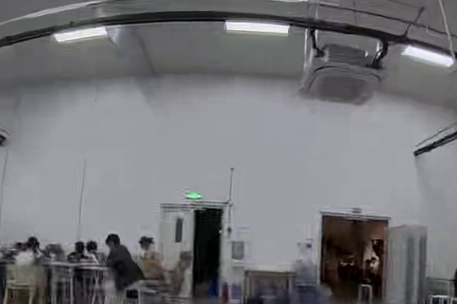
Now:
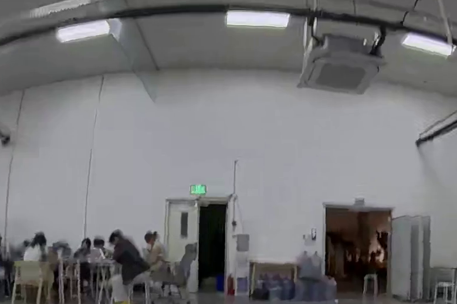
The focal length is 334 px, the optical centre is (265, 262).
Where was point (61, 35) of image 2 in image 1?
[58, 39]
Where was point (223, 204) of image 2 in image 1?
[218, 210]
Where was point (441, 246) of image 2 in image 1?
[437, 257]
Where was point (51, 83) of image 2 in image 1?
[48, 84]
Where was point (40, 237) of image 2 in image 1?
[33, 240]
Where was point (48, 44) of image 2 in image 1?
[44, 47]
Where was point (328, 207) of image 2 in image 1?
[325, 216]
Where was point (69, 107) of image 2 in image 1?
[65, 109]
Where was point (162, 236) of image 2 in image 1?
[157, 241]
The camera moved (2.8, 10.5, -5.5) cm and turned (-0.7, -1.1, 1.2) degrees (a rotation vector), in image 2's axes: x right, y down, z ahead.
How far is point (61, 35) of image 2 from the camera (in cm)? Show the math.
In image 1: (58, 39)
Lens distortion: too large to triangulate
Depth by eye ≈ 480.8 cm
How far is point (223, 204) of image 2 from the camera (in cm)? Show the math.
In image 1: (218, 210)
Lens distortion: small
With the camera's turn undone = (218, 210) rotated by (0.7, 1.1, -1.2) degrees = (223, 207)
Parallax in y = 207 − 204 = 3 px, too small to triangulate
Depth by eye ≈ 719.3 cm
